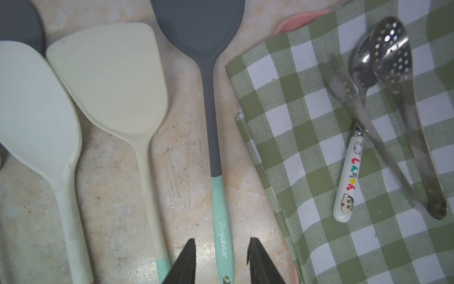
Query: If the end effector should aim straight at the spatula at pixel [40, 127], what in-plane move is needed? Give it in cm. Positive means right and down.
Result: (-17.5, -4.0)
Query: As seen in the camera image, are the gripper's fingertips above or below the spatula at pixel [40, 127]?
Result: below
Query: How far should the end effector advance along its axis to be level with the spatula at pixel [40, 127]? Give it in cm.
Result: 8.0
